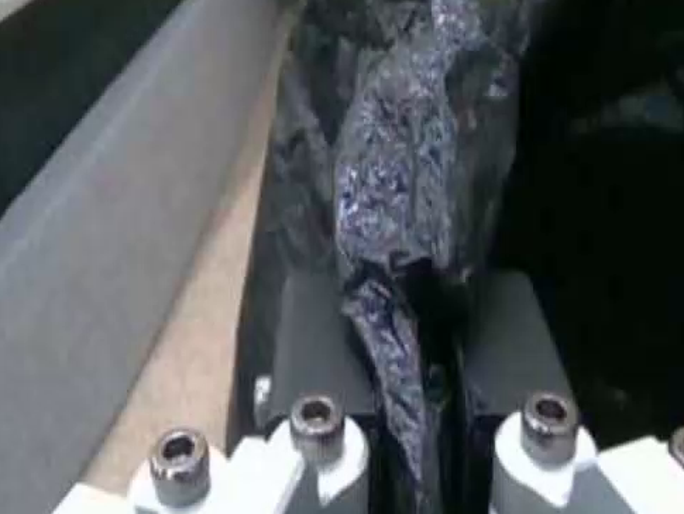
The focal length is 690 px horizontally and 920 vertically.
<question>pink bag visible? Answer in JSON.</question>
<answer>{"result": false}</answer>
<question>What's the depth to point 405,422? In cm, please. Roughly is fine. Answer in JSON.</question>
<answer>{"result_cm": 10}</answer>
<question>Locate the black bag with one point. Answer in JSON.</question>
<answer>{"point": [409, 158]}</answer>
